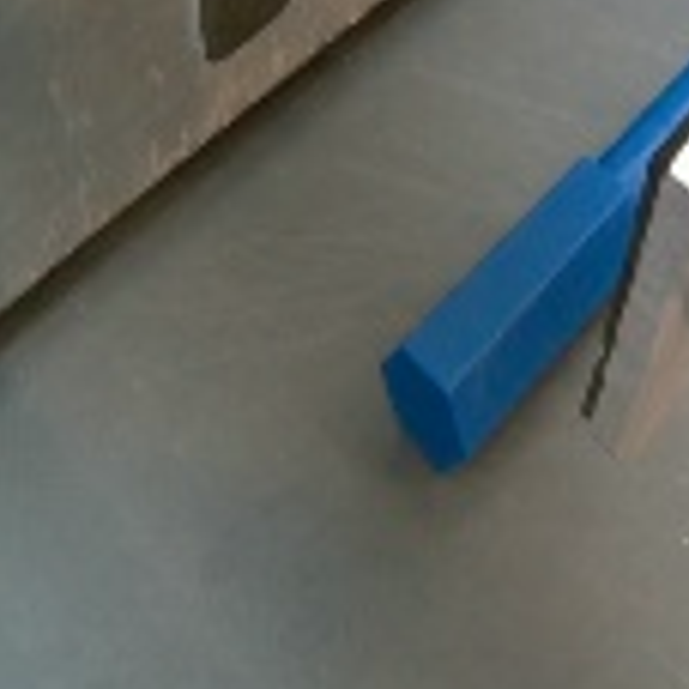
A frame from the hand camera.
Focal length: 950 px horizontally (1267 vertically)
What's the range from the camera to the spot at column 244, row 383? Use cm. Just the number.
19.6
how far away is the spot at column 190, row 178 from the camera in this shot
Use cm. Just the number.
22.6
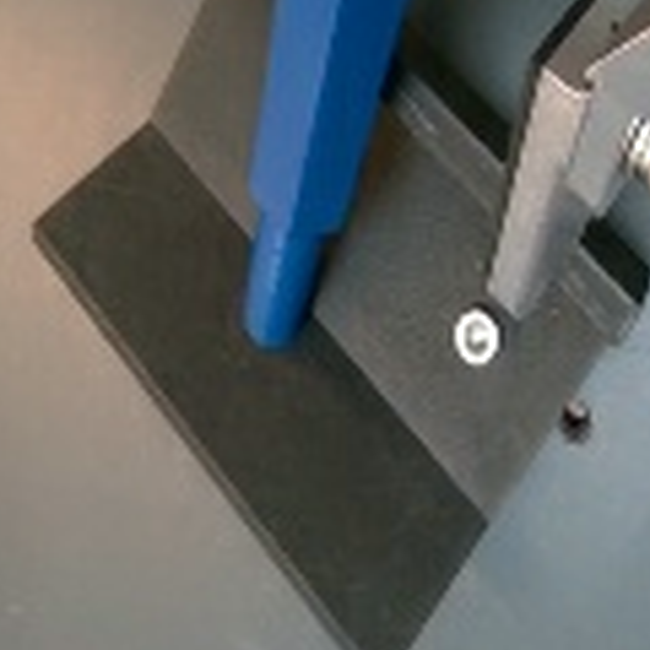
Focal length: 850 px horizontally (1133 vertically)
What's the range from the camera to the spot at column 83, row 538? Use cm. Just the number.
26.5
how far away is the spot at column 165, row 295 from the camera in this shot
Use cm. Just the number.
21.1
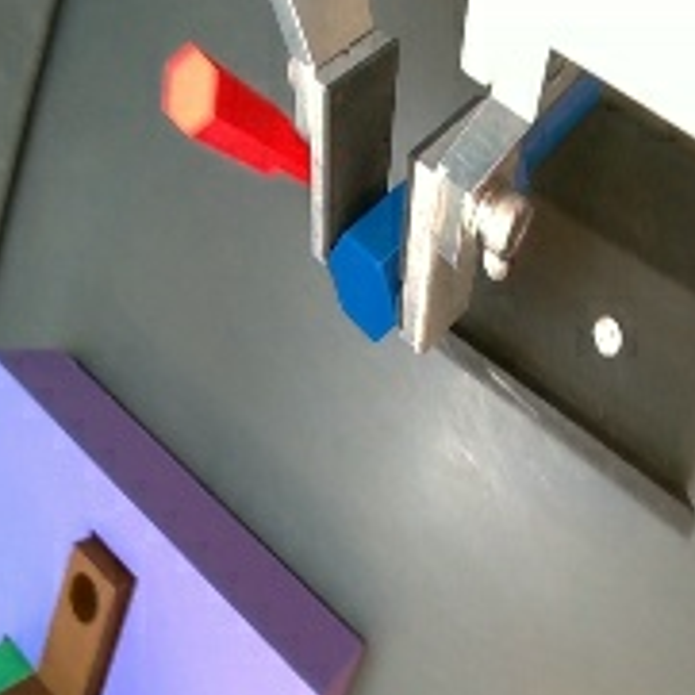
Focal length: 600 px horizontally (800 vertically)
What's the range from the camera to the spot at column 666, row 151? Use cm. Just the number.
23.6
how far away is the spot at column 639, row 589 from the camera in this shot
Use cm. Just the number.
24.5
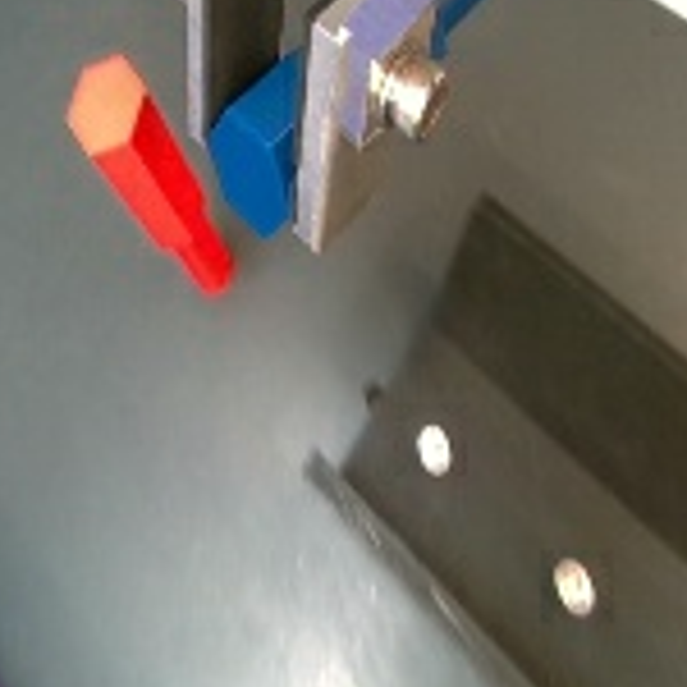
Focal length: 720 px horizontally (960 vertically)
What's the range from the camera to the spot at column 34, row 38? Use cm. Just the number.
31.0
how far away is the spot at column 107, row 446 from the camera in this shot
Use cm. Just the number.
26.8
